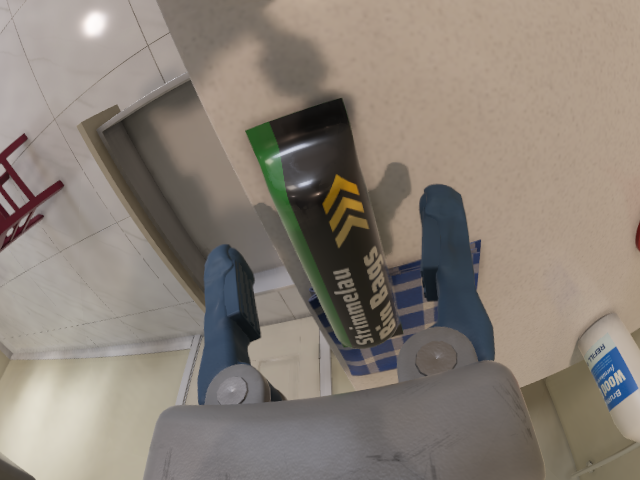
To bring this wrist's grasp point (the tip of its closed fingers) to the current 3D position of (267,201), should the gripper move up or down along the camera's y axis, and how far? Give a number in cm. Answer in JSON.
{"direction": "up", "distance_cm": 2.4}

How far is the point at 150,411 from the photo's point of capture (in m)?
1.41

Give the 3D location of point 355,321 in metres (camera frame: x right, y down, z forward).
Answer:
(0.022, 0.051, 0.187)

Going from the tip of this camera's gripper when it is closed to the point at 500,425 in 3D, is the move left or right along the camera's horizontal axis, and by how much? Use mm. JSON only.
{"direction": "right", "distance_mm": 22}

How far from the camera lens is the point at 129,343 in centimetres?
191.6

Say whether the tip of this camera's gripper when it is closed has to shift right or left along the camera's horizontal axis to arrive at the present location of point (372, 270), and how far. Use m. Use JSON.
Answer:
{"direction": "right", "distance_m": 0.026}

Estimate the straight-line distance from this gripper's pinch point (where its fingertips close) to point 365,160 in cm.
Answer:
7.9

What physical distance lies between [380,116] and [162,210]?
639mm

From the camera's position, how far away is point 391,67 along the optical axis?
0.15 meters

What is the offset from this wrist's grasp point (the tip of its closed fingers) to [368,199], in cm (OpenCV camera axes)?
(2.2, -2.0, 3.7)

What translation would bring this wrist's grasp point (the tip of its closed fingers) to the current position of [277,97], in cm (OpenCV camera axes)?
(-2.8, -7.8, 3.5)

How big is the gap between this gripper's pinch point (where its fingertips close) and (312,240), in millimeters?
31

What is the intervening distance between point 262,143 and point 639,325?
732 millimetres

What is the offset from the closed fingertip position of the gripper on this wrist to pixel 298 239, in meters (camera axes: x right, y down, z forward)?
(-0.015, 0.001, 0.035)

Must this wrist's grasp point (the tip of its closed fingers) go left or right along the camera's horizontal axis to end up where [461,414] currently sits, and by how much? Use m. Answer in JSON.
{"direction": "right", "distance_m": 0.017}

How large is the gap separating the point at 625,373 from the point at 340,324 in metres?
0.41

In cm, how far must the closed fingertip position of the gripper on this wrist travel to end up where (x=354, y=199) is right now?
3.2

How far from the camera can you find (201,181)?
0.66 m

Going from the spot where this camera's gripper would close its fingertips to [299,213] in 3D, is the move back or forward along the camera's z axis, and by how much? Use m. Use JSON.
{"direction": "forward", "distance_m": 0.022}

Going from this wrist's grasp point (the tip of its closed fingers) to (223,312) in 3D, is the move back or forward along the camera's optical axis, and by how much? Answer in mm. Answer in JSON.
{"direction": "back", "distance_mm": 28}
